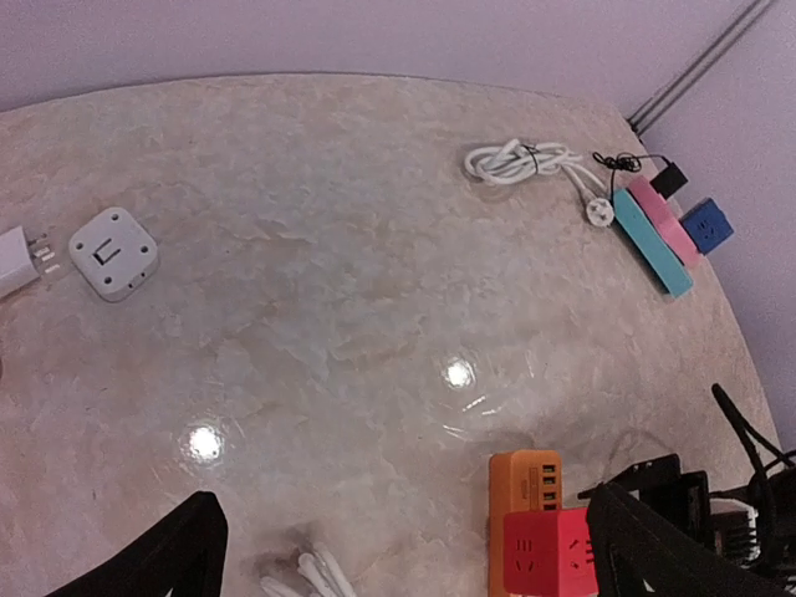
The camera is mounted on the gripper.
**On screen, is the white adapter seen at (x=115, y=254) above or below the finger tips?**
above

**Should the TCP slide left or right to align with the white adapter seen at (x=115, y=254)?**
left

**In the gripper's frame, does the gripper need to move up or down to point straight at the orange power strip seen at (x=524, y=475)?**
down

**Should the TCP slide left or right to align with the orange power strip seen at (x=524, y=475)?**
right

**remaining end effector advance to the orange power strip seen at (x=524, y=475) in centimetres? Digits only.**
14.9

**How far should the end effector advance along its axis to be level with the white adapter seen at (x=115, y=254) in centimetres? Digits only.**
19.9

